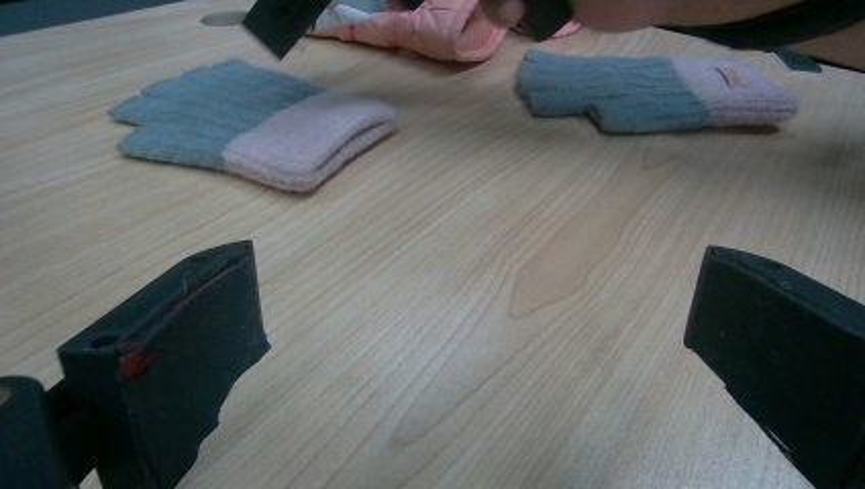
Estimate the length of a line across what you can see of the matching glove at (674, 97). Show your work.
Physical span ≈ 16.2 cm
Edges: (517, 88), (796, 104)
Span in pixels = √((796 − 517)² + (104 − 88)²) = 279 px
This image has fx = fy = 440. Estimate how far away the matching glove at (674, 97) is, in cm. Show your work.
Depth = focal length × physical span ÷ span in pixels = 440 × 16.2 ÷ 279 = 25.5 cm
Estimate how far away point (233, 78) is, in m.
0.283
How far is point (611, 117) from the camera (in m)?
0.253
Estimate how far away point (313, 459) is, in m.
0.119
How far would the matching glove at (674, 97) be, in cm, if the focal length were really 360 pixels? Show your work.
Depth = focal length × physical span ÷ span in pixels = 360 × 16.2 ÷ 279 = 20.9 cm
